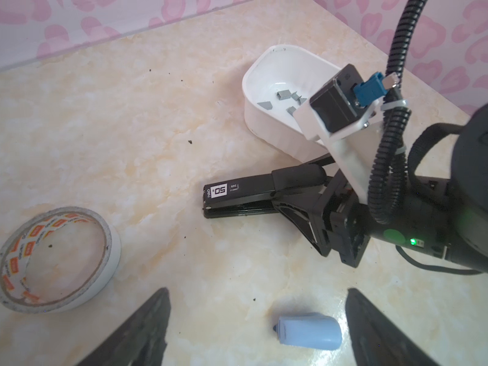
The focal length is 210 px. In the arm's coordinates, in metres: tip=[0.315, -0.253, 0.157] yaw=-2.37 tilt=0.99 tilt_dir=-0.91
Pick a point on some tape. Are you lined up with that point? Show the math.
Tape: at (14, 295)
Going straight down, the gripper lands at: (230, 304)
Error right in the picture ~ -0.187 m
Error up in the picture ~ 0.007 m
Picture right, in the arm's axes = (cos(yaw), sin(yaw)) = (cos(-2.37), sin(-2.37)) = (-0.717, -0.697)
Picture up, in the arm's axes = (-sin(yaw), cos(yaw)) = (0.697, -0.717)
Move = error right * picture right + error up * picture up = -0.187 * (-0.717, -0.697) + 0.007 * (0.697, -0.717) = (0.139, 0.125) m
New position = tip + move = (0.315, -0.253) + (0.139, 0.125) = (0.454, -0.128) m
Distance to move = sqrt(0.139**2 + 0.125**2) = 0.187 m
Lined up (within 0.02 m)? 0.187 >= 0.02, so no
